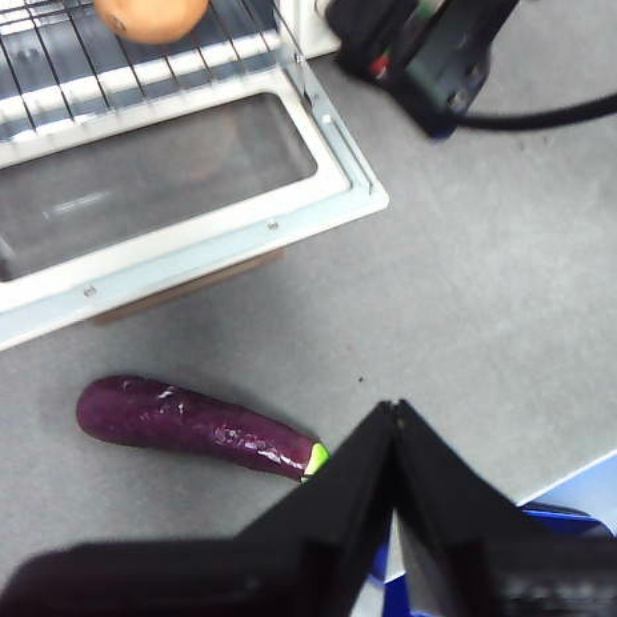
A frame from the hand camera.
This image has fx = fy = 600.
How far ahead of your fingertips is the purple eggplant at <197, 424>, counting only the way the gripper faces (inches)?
Approx. 8.6in.
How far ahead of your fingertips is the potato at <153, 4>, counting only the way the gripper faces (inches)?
Approx. 12.8in.
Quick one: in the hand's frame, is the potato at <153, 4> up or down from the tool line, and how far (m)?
Up by 0.111m.
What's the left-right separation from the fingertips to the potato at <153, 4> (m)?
Left by 0.154m.
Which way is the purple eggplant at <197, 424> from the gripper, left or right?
Left.
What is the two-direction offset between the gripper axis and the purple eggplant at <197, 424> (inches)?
Left by 4.8in, down by 5.2in.
